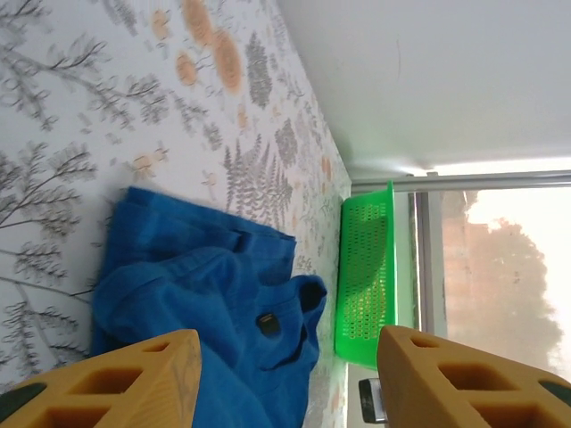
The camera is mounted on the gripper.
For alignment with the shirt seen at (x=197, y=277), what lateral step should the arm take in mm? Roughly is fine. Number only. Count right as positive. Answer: -41
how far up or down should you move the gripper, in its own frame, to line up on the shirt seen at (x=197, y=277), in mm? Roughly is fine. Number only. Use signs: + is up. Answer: -23
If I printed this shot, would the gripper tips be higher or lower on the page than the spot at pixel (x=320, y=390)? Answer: higher
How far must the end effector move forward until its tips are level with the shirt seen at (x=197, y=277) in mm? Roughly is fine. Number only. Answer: 61
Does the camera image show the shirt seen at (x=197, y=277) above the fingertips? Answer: yes
